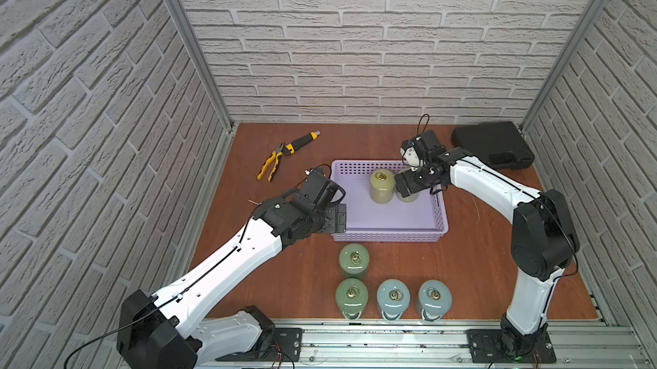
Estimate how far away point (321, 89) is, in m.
1.147
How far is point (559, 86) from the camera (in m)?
1.070
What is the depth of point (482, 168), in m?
0.627
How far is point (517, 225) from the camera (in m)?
0.511
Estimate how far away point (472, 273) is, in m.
0.876
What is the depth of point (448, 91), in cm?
114.9
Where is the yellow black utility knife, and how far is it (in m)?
(290, 148), 1.128 m
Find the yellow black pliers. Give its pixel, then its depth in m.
(277, 153), 1.114 m
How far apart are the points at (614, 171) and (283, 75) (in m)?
1.037
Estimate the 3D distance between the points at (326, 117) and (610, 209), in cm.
95.8
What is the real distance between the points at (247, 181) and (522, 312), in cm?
86.0
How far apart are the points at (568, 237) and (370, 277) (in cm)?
51.5
